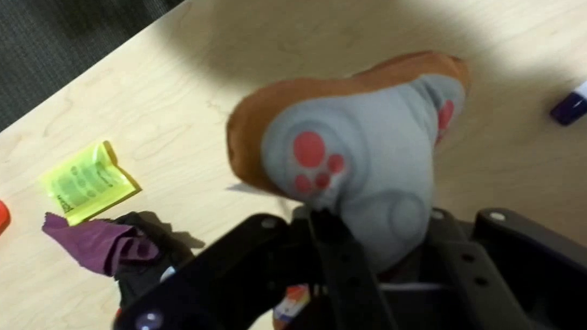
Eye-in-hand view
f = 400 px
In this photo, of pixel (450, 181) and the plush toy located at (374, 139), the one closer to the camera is the plush toy located at (374, 139).
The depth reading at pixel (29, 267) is 46 centimetres.
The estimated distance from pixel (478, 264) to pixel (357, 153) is 4 centimetres.
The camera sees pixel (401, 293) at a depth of 10 centimetres.
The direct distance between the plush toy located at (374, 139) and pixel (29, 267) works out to 50 centimetres.
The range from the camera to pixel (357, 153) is 11 centimetres.
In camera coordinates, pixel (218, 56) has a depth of 34 centimetres.
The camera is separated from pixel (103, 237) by 35 centimetres.
